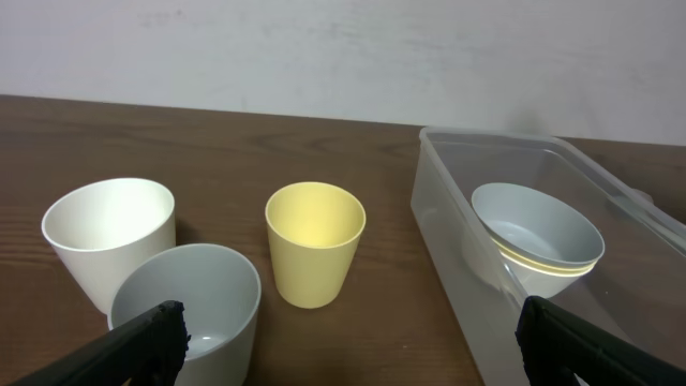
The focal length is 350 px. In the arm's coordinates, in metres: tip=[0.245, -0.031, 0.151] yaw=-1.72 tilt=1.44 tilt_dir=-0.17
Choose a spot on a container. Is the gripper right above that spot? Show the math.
Container: pixel (627, 296)
Where the gripper would land: below the picture
Offset right in the picture ~ 0.284 m
Offset up in the picture ~ 0.151 m
Picture right, in the arm's axes = (cos(yaw), sin(yaw)) = (cos(-1.72), sin(-1.72)) = (-0.149, -0.989)
Picture up, in the arm's axes = (-sin(yaw), cos(yaw)) = (0.989, -0.149)
Move = offset right * picture right + offset up * picture up = 0.284 * (-0.149, -0.989) + 0.151 * (0.989, -0.149) = (0.107, -0.303) m
New position = tip + move = (0.245, -0.031) + (0.107, -0.303) = (0.352, -0.334) m
Distance to move = sqrt(0.107**2 + (-0.303)**2) = 0.321 m
Lined up (within 0.02 m)? 0.321 >= 0.02, so no
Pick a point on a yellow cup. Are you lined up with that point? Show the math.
Yellow cup: pixel (315, 214)
Where the gripper would land: below the picture
Offset right in the picture ~ -0.009 m
Offset up in the picture ~ 0.181 m
Picture right, in the arm's axes = (cos(yaw), sin(yaw)) = (cos(-1.72), sin(-1.72)) = (-0.149, -0.989)
Picture up, in the arm's axes = (-sin(yaw), cos(yaw)) = (0.989, -0.149)
Move = offset right * picture right + offset up * picture up = -0.009 * (-0.149, -0.989) + 0.181 * (0.989, -0.149) = (0.180, -0.018) m
New position = tip + move = (0.245, -0.031) + (0.180, -0.018) = (0.425, -0.049) m
Distance to move = sqrt(0.180**2 + (-0.018)**2) = 0.181 m
Lined up (within 0.02 m)? 0.181 >= 0.02, so no
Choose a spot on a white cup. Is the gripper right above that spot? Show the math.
White cup: pixel (108, 225)
Where the gripper would land: below the picture
Offset right in the picture ~ -0.167 m
Offset up in the picture ~ 0.147 m
Picture right, in the arm's axes = (cos(yaw), sin(yaw)) = (cos(-1.72), sin(-1.72)) = (-0.149, -0.989)
Picture up, in the arm's axes = (-sin(yaw), cos(yaw)) = (0.989, -0.149)
Move = offset right * picture right + offset up * picture up = -0.167 * (-0.149, -0.989) + 0.147 * (0.989, -0.149) = (0.170, 0.143) m
New position = tip + move = (0.245, -0.031) + (0.170, 0.143) = (0.415, 0.112) m
Distance to move = sqrt(0.170**2 + 0.143**2) = 0.222 m
Lined up (within 0.02 m)? 0.222 >= 0.02, so no
